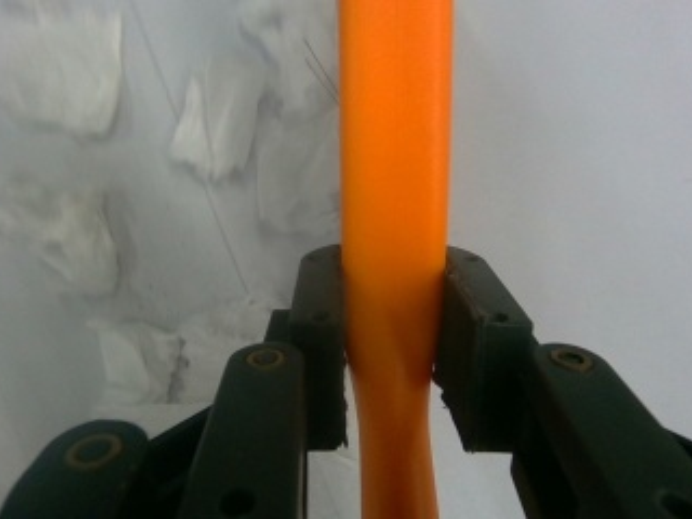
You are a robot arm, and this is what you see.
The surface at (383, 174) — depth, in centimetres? 8.8
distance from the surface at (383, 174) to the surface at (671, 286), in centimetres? 18.3
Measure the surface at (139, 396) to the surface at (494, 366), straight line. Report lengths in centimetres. 13.7
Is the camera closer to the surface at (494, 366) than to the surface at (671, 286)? yes
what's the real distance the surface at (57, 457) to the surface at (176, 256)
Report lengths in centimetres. 12.7
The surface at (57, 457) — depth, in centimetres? 5.6
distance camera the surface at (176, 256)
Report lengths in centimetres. 17.7
